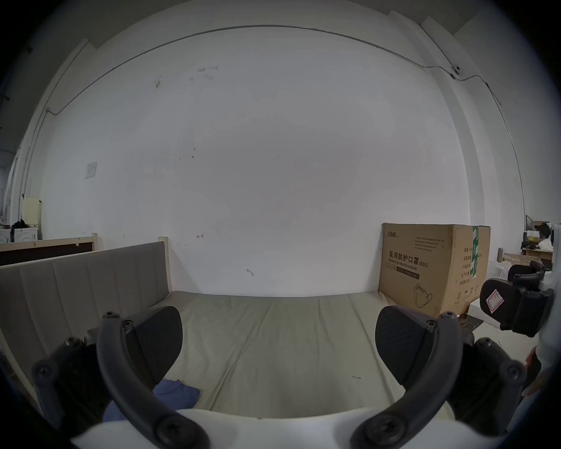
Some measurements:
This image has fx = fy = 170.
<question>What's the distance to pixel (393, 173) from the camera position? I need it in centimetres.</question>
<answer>111.4 centimetres</answer>
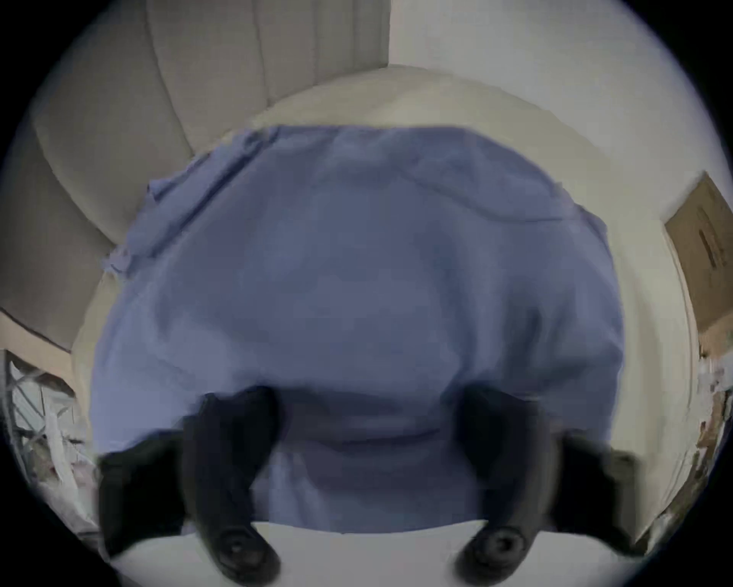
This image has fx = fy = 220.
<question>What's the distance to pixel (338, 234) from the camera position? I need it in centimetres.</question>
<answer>14.3 centimetres</answer>
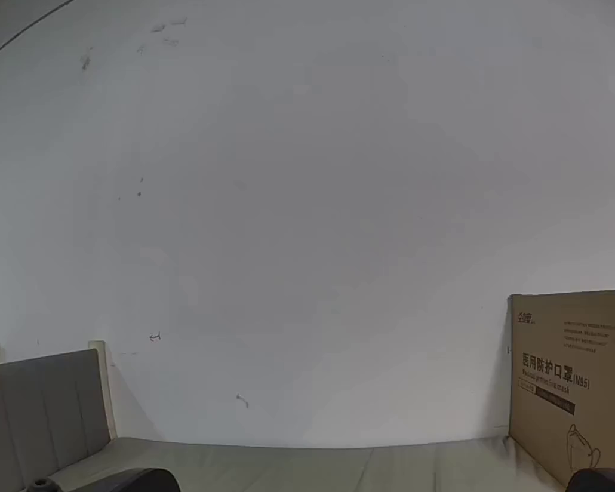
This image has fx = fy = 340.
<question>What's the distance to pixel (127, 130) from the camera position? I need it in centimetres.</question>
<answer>134.9 centimetres</answer>
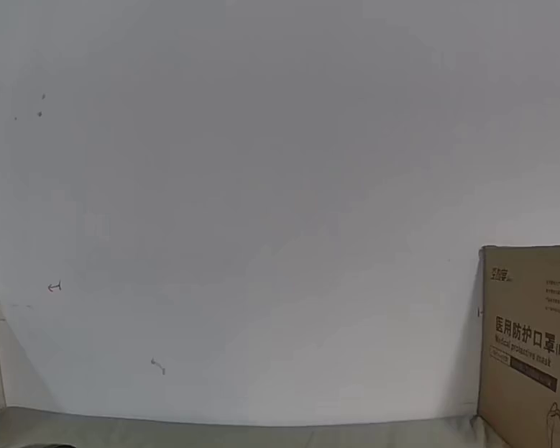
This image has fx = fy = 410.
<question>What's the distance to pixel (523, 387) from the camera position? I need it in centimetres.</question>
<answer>78.0 centimetres</answer>
